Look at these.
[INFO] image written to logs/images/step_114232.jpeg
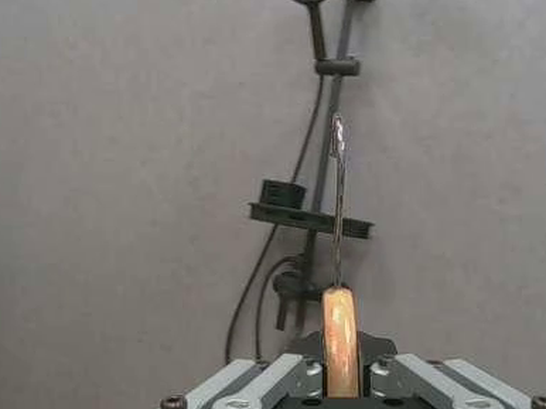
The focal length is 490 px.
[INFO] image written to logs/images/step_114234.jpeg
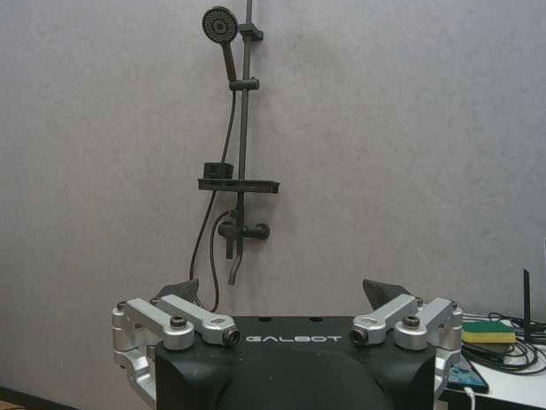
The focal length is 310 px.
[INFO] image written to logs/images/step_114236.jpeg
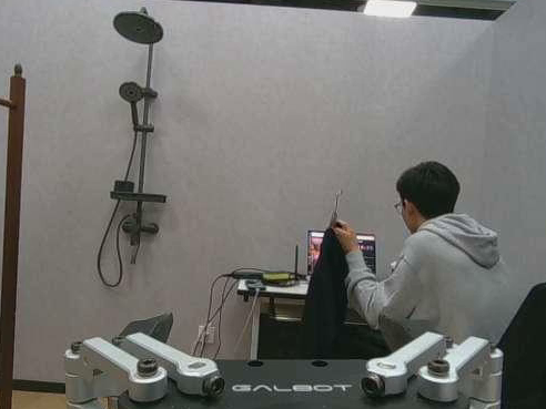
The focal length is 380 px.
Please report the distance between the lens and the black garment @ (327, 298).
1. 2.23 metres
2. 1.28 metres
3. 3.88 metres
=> 2. 1.28 metres
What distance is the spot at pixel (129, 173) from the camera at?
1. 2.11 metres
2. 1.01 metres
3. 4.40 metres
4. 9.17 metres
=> 1. 2.11 metres
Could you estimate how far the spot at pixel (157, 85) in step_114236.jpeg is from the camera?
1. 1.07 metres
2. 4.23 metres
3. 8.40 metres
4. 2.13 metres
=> 4. 2.13 metres
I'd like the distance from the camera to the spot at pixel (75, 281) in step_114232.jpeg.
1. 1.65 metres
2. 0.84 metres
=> 1. 1.65 metres
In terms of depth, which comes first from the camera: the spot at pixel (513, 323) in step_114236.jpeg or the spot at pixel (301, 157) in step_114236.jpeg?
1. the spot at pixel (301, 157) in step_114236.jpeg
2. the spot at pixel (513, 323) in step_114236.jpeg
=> 2. the spot at pixel (513, 323) in step_114236.jpeg
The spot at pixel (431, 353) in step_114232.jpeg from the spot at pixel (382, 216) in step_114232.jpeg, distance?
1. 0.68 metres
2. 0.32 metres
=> 2. 0.32 metres
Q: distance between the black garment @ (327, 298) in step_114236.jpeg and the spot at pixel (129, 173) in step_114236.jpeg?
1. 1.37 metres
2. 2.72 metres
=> 1. 1.37 metres
